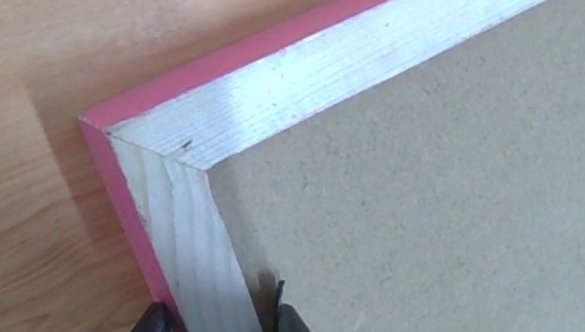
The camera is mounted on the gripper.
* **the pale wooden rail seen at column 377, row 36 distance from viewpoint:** 14 cm
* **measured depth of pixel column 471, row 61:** 16 cm
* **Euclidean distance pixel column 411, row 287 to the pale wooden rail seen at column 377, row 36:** 6 cm
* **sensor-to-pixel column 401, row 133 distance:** 16 cm
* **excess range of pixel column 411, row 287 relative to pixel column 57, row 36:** 4 cm
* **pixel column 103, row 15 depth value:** 13 cm
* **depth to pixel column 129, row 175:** 12 cm
